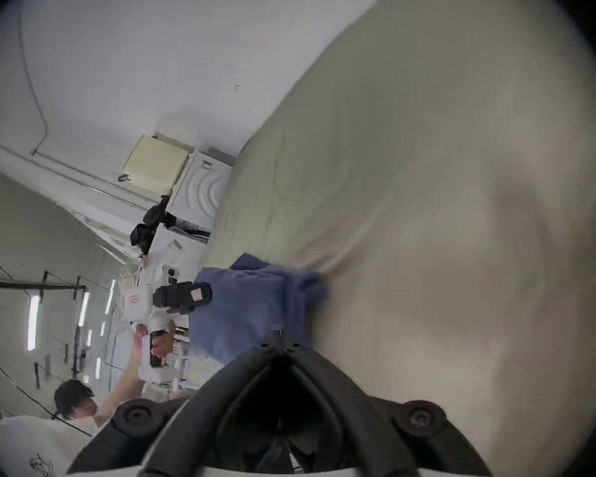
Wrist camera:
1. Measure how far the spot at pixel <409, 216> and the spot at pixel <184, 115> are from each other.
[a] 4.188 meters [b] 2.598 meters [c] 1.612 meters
[c]
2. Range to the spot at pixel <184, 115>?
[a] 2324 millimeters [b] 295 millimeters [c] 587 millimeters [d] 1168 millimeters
[d]
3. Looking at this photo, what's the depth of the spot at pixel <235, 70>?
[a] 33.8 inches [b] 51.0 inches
[a]
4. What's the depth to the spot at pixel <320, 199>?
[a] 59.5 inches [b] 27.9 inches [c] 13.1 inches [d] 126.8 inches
[c]
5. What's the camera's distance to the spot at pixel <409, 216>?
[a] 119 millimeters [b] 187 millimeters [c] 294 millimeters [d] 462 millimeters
[b]
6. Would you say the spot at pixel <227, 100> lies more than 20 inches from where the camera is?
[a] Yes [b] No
[a]
